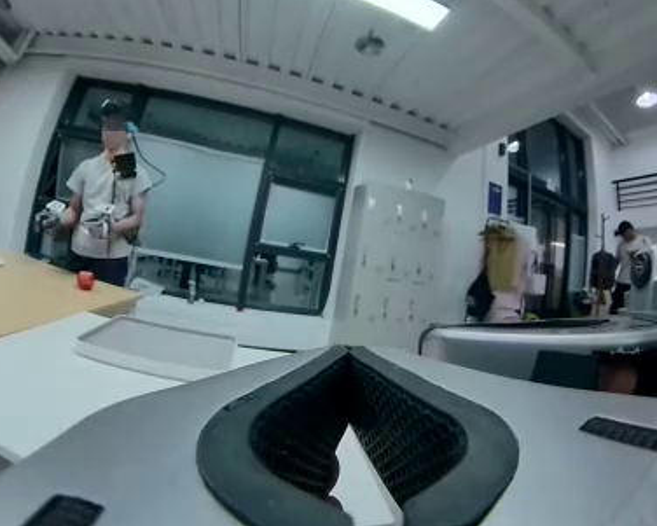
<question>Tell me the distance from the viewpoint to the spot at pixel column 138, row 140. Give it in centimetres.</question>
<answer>238.7 cm.</answer>
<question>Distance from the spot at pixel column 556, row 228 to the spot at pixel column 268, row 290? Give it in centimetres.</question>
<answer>537.1 cm.</answer>
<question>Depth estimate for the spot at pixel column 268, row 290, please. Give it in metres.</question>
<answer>2.923 m.</answer>
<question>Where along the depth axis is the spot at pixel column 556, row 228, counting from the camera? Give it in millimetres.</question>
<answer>4179 mm.</answer>
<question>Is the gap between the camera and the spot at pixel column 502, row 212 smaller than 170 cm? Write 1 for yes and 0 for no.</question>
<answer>0</answer>
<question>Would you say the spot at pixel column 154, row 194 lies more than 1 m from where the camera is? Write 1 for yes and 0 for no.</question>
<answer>1</answer>
